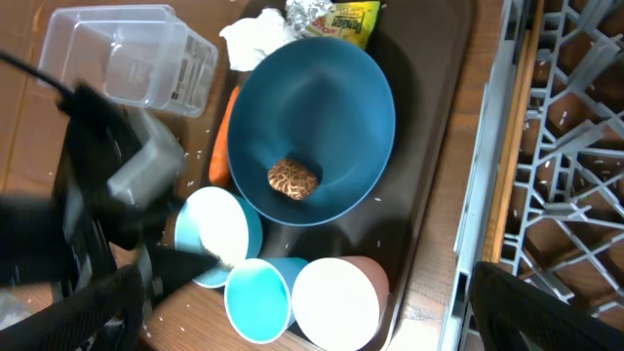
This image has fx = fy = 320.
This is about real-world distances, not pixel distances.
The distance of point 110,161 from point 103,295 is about 5.4 in.
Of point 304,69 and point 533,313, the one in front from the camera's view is point 533,313.
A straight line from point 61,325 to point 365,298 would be 8.8 in long.
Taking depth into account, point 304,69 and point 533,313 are 13.5 in apart.
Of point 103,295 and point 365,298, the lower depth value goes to point 103,295.
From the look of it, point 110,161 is 7.3 in from the camera.
